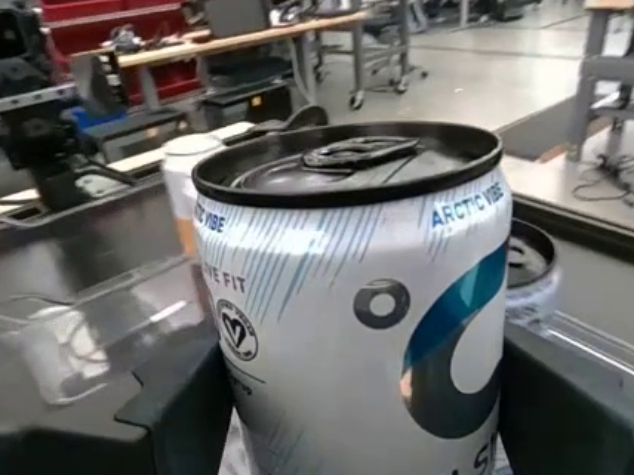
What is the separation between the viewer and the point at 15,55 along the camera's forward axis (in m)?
0.448

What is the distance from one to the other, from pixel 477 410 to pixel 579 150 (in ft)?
10.318

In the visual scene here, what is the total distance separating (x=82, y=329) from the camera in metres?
0.374

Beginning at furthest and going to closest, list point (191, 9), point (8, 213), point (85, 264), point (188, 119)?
point (191, 9), point (188, 119), point (8, 213), point (85, 264)

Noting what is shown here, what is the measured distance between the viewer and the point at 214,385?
3.63 inches

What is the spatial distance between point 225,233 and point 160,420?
3.1 cm

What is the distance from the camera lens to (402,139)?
0.103 m

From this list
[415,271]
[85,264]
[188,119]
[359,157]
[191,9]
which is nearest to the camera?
[415,271]

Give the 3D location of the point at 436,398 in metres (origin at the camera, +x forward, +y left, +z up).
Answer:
(0.083, -0.021, -0.028)

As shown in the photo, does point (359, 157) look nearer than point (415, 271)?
No

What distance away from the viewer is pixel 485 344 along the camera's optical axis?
0.281 feet

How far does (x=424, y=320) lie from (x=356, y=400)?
0.018 m

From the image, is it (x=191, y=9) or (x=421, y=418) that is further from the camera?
(x=191, y=9)

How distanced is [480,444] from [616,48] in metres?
3.228

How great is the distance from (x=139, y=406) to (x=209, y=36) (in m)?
3.358

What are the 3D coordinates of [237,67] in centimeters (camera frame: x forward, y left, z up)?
(360.4, 59.0, 126.8)

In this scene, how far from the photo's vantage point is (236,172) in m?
0.097

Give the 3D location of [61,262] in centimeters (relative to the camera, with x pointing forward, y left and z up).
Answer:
(55.7, 29.8, -3.0)

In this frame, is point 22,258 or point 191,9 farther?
point 191,9

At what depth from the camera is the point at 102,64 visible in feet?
1.516

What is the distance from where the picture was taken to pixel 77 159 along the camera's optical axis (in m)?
0.605

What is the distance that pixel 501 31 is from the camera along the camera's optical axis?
5219mm
